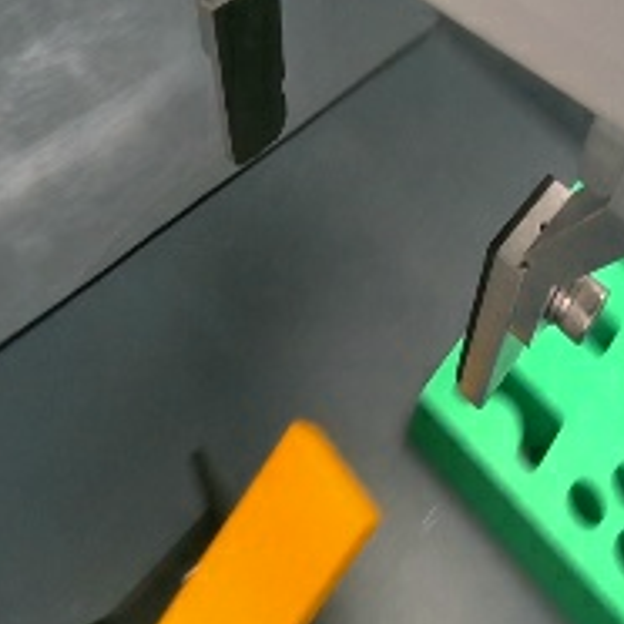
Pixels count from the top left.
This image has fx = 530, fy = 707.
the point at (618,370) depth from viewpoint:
33.6 cm.
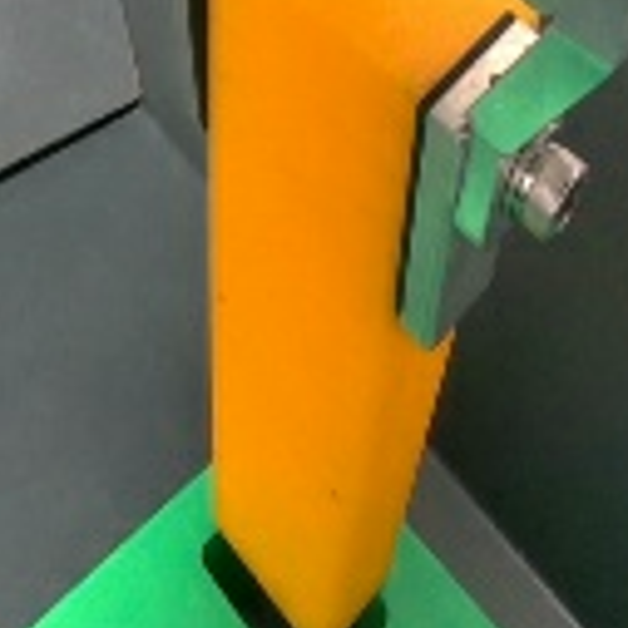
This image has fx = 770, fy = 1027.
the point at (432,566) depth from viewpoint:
24.0 cm.
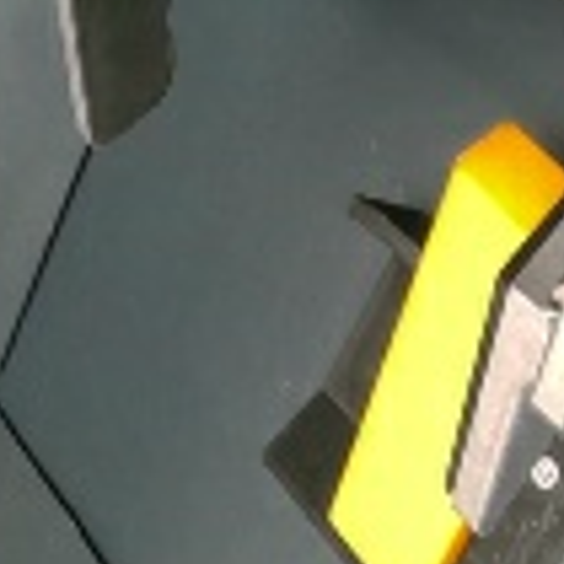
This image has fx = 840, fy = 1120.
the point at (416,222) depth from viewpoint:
35.2 cm.
